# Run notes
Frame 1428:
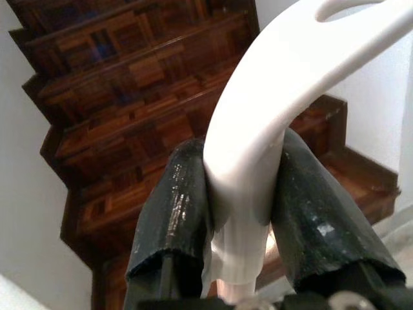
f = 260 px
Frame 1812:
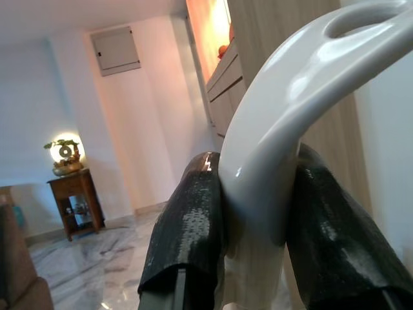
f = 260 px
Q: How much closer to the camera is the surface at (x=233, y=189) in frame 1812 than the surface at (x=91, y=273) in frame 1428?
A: 0.730 metres
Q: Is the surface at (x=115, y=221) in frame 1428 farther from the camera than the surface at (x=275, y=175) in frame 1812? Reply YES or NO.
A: YES
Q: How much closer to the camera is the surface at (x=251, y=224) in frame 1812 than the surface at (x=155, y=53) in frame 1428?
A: 0.930 metres
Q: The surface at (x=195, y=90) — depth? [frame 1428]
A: 0.926 metres
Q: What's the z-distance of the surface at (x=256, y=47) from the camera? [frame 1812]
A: 1.010 metres
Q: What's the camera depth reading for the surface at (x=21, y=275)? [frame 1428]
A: 0.539 metres
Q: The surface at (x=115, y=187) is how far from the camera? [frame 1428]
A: 0.900 metres
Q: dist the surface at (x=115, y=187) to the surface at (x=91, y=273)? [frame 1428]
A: 0.274 metres
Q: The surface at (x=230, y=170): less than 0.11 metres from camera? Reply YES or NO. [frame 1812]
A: YES
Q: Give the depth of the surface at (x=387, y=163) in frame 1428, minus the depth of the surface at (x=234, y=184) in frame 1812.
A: 0.650 metres
